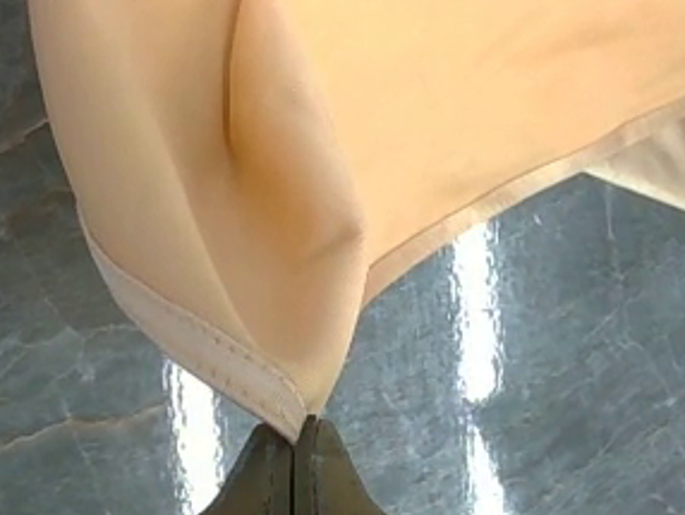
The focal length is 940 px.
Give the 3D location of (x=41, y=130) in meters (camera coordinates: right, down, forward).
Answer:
(-0.090, -0.038, 0.281)

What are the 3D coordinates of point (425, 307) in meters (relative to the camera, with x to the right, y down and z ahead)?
(0.030, 0.019, 0.342)

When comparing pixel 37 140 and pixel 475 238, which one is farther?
pixel 475 238

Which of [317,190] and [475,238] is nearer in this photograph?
[317,190]

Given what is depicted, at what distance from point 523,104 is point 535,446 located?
13.1 cm

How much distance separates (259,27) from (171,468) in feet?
0.462

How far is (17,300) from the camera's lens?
0.277 meters

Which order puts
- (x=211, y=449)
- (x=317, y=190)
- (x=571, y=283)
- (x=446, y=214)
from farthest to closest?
(x=571, y=283)
(x=446, y=214)
(x=211, y=449)
(x=317, y=190)

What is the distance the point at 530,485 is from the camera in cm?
36.5

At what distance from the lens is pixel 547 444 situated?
1.209 ft

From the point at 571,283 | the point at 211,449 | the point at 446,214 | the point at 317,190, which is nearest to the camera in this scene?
the point at 317,190

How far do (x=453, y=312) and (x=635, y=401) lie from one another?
0.323 ft

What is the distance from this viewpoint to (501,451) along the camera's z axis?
358 millimetres

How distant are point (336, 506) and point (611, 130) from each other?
0.293 m

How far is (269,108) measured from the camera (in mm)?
282

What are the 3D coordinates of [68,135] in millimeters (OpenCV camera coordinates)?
(-72, -32, 247)

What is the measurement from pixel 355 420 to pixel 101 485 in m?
0.091

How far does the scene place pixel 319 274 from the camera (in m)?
0.259

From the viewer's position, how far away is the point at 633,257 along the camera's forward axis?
388mm

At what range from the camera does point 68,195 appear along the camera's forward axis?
0.932ft

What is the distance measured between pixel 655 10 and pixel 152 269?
0.228 metres

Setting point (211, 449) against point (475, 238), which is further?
point (475, 238)

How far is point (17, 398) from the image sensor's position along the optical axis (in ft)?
0.908
